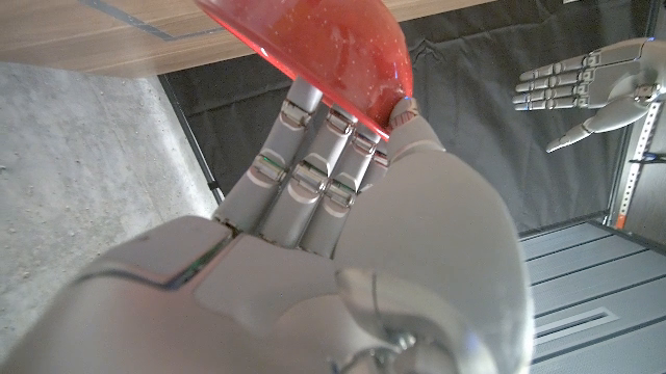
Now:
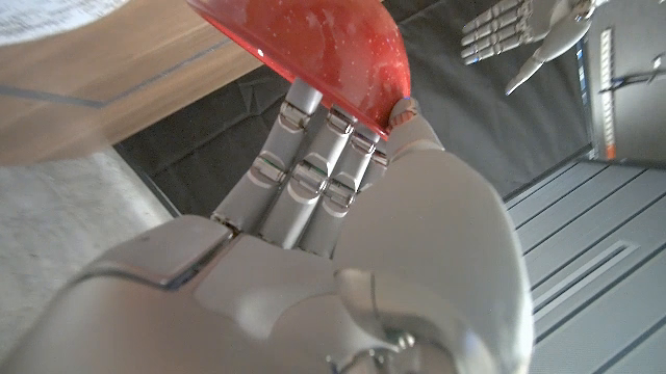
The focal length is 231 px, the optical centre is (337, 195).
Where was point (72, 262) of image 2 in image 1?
[106, 178]
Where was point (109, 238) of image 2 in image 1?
[139, 164]
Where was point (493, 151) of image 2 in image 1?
[513, 189]
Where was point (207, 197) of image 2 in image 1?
[233, 155]
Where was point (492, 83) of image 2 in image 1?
[534, 126]
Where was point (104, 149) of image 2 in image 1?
[149, 76]
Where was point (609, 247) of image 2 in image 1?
[590, 311]
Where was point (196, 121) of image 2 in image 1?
[241, 74]
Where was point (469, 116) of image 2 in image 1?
[501, 150]
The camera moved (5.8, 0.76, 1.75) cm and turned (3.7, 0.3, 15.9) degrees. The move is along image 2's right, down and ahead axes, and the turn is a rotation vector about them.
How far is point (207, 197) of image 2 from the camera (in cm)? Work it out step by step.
Same point in image 1: (233, 155)
Lens distortion: small
Corrected for the turn = (233, 155) rotated by (-3.7, -0.3, -15.9) degrees = (227, 200)
Disparity in x = 227 − 207 = 20 px
Pixels from centre = 227 − 337 = -110 px
Depth = (focal length × move right − pixels from centre × move ahead) / disparity = (231 × 5.8 − (-110) × 1.75) / 20 = (1339.8 − (-192.5)) / 20 = 1532.3 / 20 = 76.6 cm
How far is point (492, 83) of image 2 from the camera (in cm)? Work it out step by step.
Same point in image 1: (534, 126)
Lens distortion: small, but non-square pixels can throw off triangulation
Estimated depth ≈ 85.6 cm
